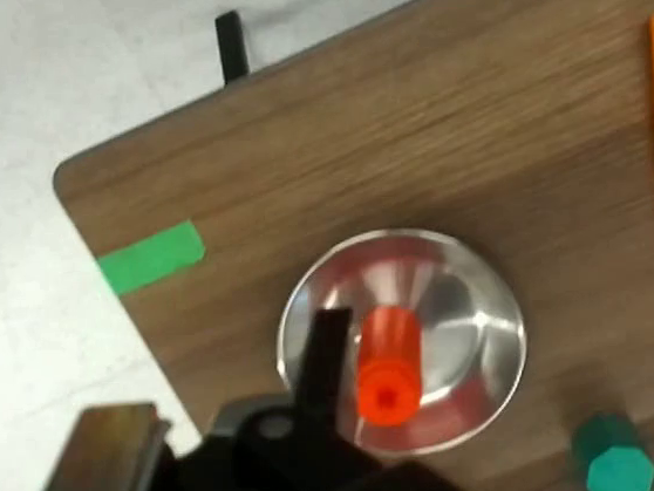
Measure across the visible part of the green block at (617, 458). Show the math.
True span ≈ 3.8 cm
Edge pixels: (582, 476), (643, 445)
Apparent span = √((643 − 582)² + (476 − 445)²) = 68 px
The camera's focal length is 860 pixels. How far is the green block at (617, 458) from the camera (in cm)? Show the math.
Distance = focal length × true span ÷ apparent span = 860 × 3.8 ÷ 68 = 48.1 cm
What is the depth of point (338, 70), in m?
0.455
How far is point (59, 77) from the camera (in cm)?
113.3
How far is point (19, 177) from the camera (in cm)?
118.2
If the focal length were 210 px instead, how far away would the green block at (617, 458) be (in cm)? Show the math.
Distance = focal length × true span ÷ apparent span = 210 × 3.8 ÷ 68 = 11.7 cm
